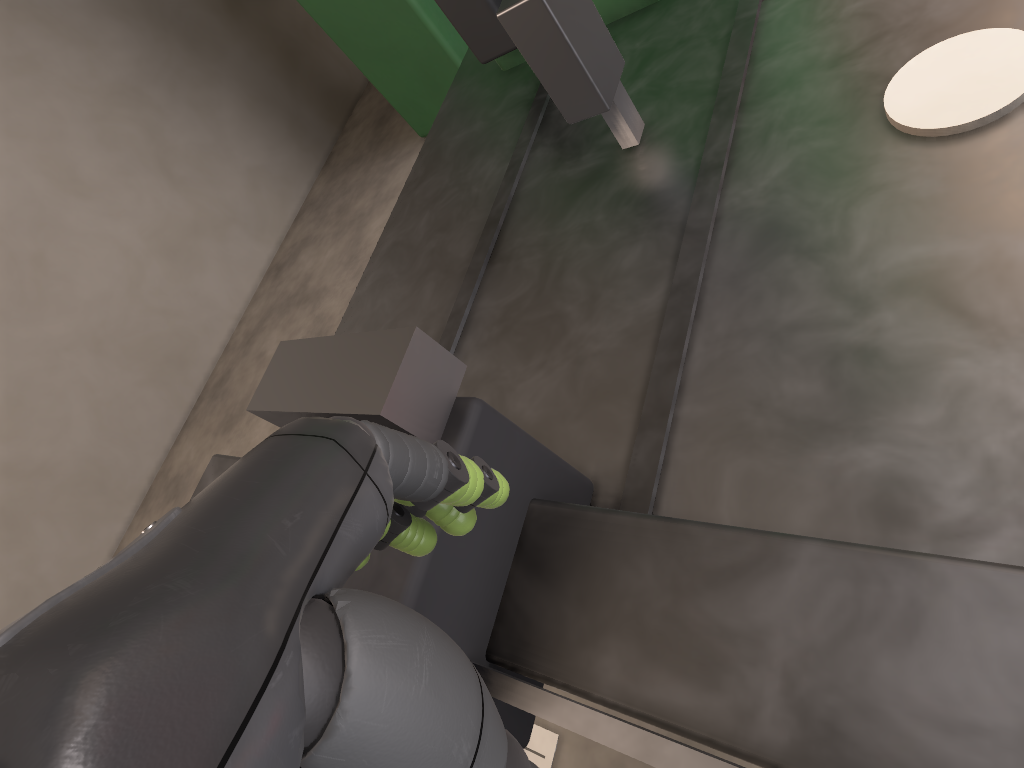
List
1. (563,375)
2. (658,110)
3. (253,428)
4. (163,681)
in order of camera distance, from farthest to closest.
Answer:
(253,428), (658,110), (563,375), (163,681)

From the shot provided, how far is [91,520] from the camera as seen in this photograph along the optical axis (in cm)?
300.7

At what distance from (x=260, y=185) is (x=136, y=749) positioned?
13.577ft

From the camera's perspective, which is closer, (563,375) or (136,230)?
(563,375)

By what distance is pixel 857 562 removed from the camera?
0.943 ft

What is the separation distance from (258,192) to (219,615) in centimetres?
410.3

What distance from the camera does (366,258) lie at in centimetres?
300.3

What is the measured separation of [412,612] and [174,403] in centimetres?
369.9

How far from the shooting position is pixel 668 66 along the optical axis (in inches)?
27.83

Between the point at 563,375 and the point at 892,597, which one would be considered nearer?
the point at 892,597

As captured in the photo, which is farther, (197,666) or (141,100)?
(141,100)

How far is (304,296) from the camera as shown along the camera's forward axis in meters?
3.22

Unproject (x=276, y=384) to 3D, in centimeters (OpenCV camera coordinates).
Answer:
(-17.2, 0.0, 44.0)

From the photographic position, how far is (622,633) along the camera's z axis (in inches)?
13.28

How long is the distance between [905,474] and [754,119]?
380mm

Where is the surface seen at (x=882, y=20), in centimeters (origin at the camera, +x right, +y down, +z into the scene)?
(33.8, -33.1, 54.8)

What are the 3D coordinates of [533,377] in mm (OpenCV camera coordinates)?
(21, -6, 592)

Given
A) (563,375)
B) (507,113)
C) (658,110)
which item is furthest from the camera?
(507,113)

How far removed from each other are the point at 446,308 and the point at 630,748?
0.54 meters

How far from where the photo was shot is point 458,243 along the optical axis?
793 millimetres

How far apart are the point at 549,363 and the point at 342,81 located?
4310mm

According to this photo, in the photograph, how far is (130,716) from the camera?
2.49 inches

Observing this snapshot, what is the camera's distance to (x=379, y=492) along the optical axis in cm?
12.5
